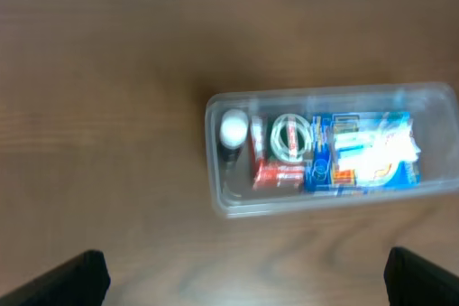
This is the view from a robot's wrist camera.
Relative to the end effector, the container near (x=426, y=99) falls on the right.
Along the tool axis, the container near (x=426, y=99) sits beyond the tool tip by 0.316 metres.
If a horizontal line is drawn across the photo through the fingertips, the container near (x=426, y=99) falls above it.
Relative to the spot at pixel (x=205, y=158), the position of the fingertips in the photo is lower.
